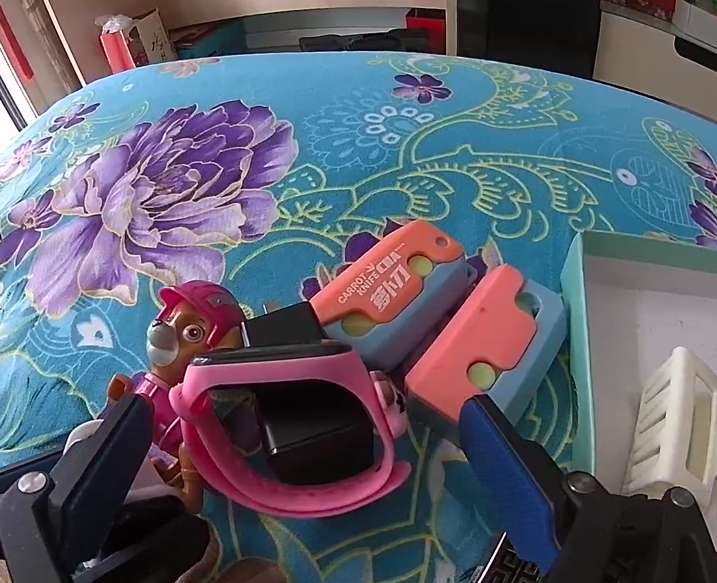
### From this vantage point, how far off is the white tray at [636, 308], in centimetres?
about 15.8 centimetres

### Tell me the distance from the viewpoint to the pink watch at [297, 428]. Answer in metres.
about 0.104 metres

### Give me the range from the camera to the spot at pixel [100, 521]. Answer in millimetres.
about 64 millimetres

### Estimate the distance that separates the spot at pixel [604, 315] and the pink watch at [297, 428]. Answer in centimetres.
about 14.0 centimetres

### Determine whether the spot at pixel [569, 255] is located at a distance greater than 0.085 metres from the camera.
yes

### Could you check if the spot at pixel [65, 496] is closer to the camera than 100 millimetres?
yes

